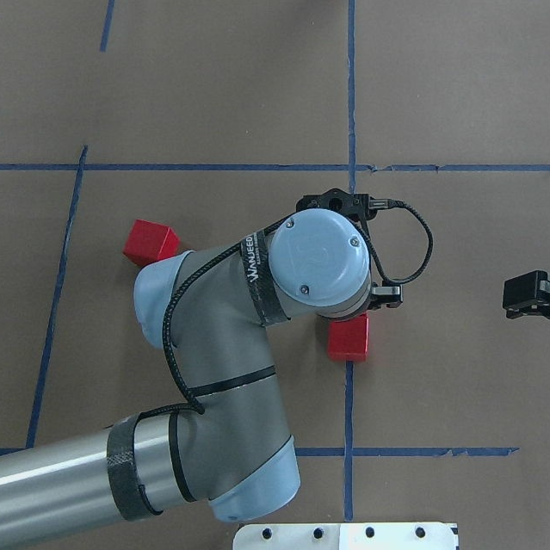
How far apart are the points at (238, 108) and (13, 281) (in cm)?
40.4
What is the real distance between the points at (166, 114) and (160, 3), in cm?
21.5
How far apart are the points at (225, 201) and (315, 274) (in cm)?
45.8
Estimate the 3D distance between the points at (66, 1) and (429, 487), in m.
0.943
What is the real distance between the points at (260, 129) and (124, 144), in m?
0.204
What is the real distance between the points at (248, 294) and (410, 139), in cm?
50.3
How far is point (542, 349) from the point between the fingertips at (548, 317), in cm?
18.4
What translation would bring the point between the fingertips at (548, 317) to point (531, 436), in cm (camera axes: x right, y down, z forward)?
1.7, 16.9, 12.7
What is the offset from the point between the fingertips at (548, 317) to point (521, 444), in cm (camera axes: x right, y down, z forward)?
0.3, 17.7, 12.4
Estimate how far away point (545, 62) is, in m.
0.974
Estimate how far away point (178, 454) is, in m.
0.470
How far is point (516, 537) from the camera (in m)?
0.727
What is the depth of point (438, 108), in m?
0.935
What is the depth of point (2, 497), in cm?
45.5
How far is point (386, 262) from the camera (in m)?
0.849
